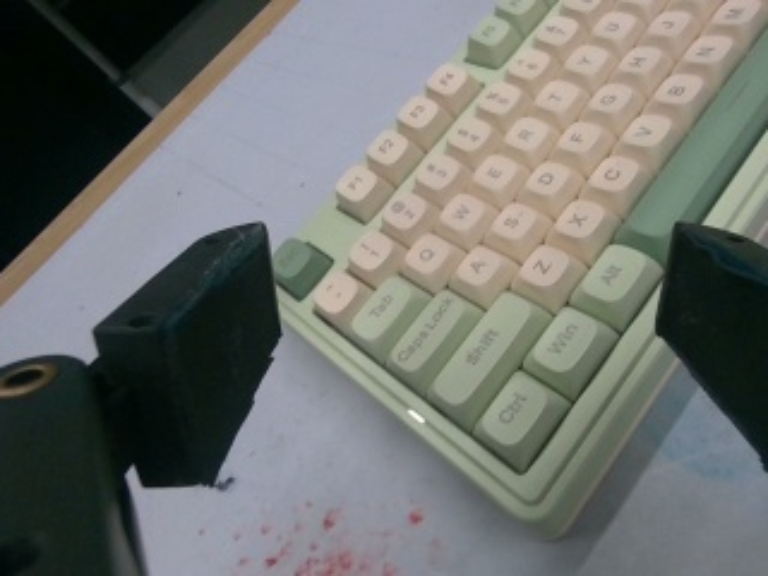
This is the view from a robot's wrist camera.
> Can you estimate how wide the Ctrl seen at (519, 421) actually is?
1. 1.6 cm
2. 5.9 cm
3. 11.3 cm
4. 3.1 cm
1. 1.6 cm
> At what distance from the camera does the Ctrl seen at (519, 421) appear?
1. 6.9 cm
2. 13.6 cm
2. 13.6 cm
